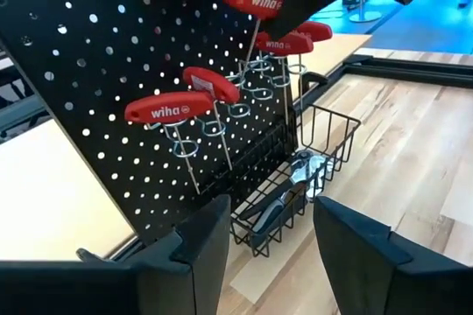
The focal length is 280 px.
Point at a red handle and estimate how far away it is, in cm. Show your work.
Pixel: (170, 108)
Edge pixels: (126, 112), (213, 102)
Apparent size = √((213 − 126)² + (112 − 102)²) = 88 px
Actual size ≈ 7.8 cm
Distance from the camera = focal length × actual size ÷ apparent size = 280 × 7.8 ÷ 88 = 24.8 cm
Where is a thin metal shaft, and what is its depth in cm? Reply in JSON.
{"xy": [189, 167], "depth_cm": 34.5}
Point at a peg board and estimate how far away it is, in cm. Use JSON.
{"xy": [102, 52], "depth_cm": 23.6}
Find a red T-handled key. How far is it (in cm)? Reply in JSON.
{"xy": [294, 44], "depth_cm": 31.8}
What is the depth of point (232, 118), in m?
0.38
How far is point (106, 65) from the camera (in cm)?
24.2
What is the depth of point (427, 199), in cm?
41.0
